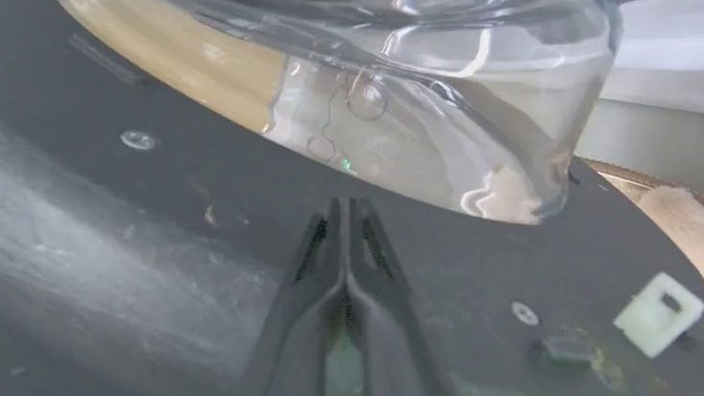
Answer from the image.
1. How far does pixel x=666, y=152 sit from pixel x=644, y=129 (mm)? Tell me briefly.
Just about 39 mm.
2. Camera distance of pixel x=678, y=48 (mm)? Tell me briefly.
330 mm, roughly.
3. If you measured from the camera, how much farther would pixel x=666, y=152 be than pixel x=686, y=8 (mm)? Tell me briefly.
273 mm, approximately.
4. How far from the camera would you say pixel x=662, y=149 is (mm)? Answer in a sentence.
I'd say 561 mm.
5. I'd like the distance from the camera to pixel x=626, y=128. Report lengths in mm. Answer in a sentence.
That's 595 mm.
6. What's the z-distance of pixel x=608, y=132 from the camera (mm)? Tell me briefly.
About 612 mm from the camera.
